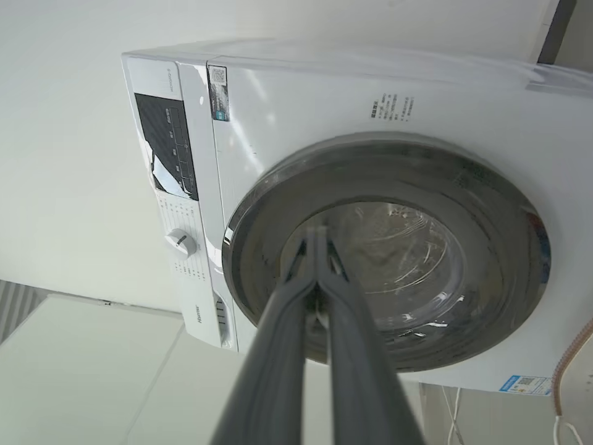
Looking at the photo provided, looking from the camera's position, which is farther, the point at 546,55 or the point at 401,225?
the point at 546,55

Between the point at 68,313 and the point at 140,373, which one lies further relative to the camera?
the point at 68,313

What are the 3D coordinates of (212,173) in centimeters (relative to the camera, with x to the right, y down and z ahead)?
(-12.3, -7.1, 45.1)

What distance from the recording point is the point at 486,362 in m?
0.586

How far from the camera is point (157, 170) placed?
483mm

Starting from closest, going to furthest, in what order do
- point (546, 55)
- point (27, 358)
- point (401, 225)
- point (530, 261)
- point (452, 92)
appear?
point (452, 92) → point (530, 261) → point (401, 225) → point (546, 55) → point (27, 358)

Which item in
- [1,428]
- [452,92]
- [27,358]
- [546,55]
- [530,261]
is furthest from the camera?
[27,358]

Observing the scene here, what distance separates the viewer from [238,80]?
368 millimetres

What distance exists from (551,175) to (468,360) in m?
0.403

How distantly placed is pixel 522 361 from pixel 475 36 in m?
0.784

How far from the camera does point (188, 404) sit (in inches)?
43.58

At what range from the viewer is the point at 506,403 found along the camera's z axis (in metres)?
0.827

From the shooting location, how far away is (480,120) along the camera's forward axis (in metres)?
0.344

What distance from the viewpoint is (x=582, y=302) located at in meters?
0.467

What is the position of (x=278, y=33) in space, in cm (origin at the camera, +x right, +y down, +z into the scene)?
(-4.8, -50.3, 80.7)

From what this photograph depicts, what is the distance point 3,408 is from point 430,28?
6.164ft

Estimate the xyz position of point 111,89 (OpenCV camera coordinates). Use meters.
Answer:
(-0.575, -0.414, 0.962)

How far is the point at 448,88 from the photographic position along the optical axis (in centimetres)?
33.1

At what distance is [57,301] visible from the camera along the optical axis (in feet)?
4.960

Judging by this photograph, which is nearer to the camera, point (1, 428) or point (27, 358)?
point (1, 428)

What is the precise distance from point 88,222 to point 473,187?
1360mm

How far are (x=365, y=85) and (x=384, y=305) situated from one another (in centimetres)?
40.9

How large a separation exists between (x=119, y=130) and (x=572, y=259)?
122.4cm
